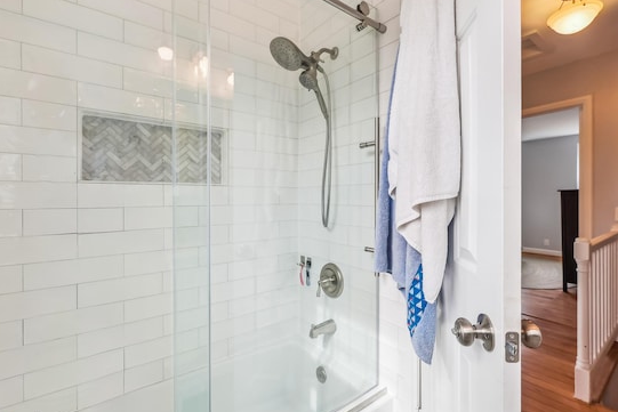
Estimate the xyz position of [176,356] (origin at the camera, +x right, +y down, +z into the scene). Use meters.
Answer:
(-0.48, 0.54, 1.16)

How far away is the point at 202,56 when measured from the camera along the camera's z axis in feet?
4.11

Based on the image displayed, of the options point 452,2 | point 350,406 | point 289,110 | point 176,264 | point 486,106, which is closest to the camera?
point 486,106

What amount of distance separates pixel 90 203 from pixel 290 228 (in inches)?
36.4

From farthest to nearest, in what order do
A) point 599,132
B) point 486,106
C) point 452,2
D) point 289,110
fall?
point 599,132
point 289,110
point 452,2
point 486,106

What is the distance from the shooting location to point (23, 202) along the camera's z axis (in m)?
1.29

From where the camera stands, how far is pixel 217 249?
58.6 inches

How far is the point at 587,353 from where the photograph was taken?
191 cm

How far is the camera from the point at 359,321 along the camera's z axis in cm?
158

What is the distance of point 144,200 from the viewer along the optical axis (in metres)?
1.53

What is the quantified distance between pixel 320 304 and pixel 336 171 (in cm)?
73

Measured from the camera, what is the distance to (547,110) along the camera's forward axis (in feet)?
9.50

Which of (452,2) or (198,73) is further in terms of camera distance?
(198,73)

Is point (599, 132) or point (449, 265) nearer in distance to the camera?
point (449, 265)

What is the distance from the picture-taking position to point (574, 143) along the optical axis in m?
5.88

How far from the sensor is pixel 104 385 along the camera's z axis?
1463 mm

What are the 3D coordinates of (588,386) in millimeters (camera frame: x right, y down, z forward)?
(1705, 1096, 1818)

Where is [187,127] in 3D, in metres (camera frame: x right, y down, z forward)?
(-0.46, -0.30, 1.19)

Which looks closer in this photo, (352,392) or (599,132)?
(352,392)

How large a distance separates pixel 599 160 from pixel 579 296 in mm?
1479

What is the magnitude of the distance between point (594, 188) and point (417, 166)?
2977 millimetres

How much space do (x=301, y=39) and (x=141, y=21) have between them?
0.75 m

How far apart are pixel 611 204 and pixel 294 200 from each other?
9.53 ft
